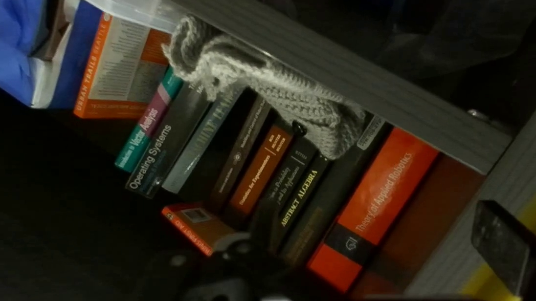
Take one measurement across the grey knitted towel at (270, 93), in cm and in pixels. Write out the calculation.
Real span ≈ 19.0 cm
Edges: (171, 41), (356, 139)
Span in the image = √((356 - 171)² + (139 - 41)²) = 209 px
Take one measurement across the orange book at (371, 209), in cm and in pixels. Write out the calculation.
Real span ≈ 4.8 cm
Edges: (351, 196), (391, 222)
Span in the image = √((391 - 351)² + (222 - 196)²) = 48 px
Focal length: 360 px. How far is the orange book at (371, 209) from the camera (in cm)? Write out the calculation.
Depth = focal length · real span / span in the image = 360 · 4.8 / 48 = 36.0 cm
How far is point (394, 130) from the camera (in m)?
0.35
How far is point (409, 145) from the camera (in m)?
0.35
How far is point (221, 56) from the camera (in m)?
0.23
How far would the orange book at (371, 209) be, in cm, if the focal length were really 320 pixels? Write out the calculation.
Depth = focal length · real span / span in the image = 320 · 4.8 / 48 = 32.0 cm
